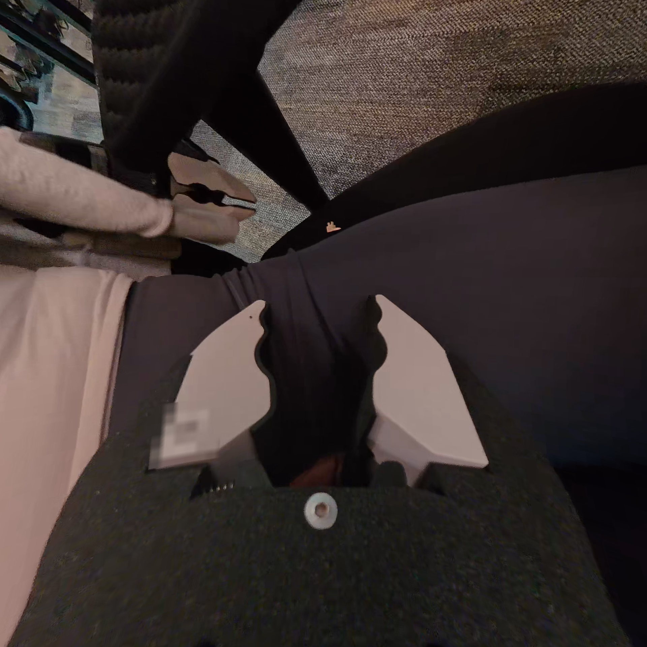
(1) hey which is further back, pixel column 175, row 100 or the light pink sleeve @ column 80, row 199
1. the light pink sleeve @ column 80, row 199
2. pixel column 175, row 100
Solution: 1. the light pink sleeve @ column 80, row 199
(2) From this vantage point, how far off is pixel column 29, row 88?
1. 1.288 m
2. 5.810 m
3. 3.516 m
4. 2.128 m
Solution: 4. 2.128 m
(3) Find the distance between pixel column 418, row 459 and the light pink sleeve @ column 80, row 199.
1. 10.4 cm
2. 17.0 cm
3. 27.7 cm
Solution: 3. 27.7 cm
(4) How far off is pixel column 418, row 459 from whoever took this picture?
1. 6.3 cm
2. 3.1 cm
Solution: 1. 6.3 cm
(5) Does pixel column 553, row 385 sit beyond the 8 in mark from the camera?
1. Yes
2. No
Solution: 2. No
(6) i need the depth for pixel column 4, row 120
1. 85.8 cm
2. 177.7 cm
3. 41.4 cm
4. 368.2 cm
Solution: 1. 85.8 cm
